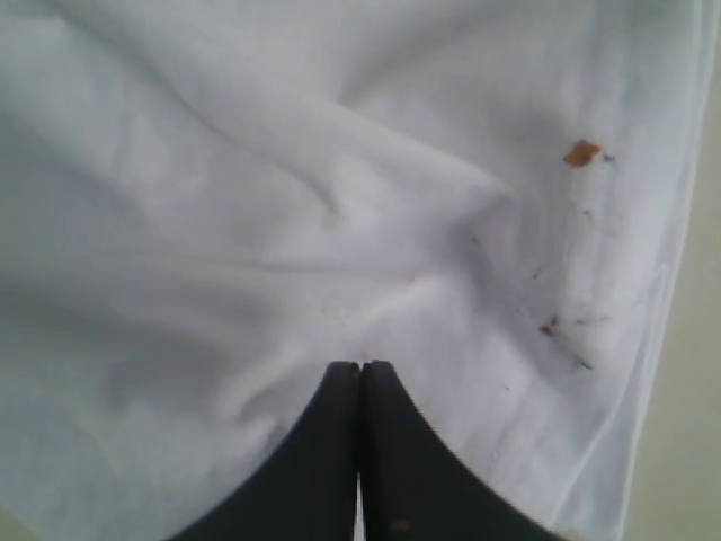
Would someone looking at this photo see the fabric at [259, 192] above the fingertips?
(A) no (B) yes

B

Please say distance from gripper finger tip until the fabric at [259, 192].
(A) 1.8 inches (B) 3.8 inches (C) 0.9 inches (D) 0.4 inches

B

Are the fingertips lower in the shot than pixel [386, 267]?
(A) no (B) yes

B

